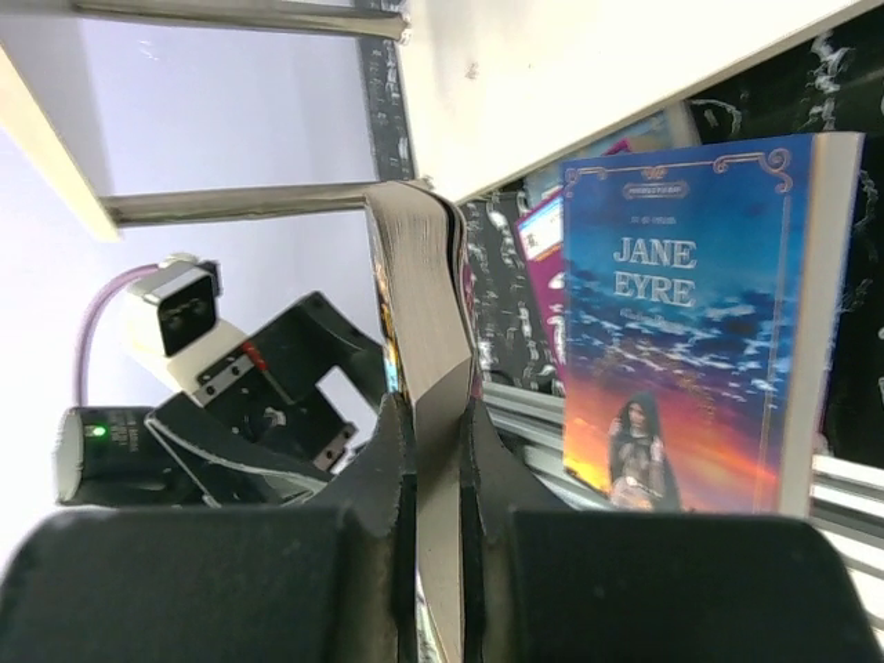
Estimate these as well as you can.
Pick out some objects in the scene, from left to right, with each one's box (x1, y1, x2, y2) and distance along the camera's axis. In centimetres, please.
1. purple book: [518, 193, 565, 367], 39.6 cm
2. blue Jane Eyre book: [562, 133, 862, 515], 25.4 cm

